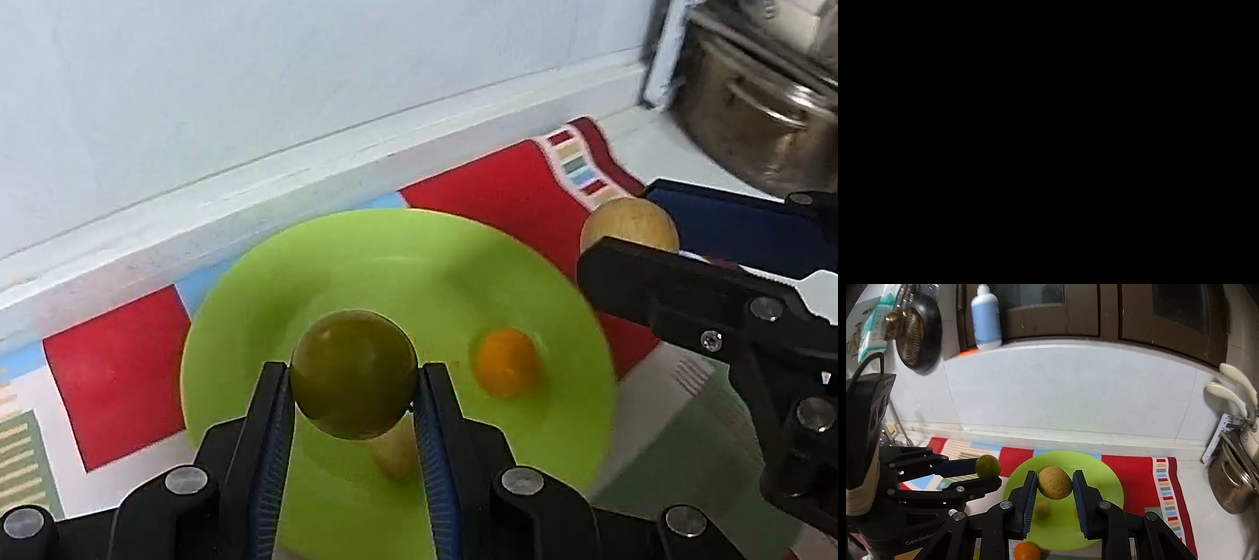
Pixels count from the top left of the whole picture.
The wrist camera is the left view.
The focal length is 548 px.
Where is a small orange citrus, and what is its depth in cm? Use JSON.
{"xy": [505, 364], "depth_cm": 24.9}
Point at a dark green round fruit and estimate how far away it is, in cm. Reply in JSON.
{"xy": [353, 383], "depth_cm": 10.5}
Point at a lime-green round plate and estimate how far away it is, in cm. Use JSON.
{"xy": [547, 420], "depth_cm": 24.7}
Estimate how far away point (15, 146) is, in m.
0.224
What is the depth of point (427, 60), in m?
0.342
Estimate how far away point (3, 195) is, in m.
0.234
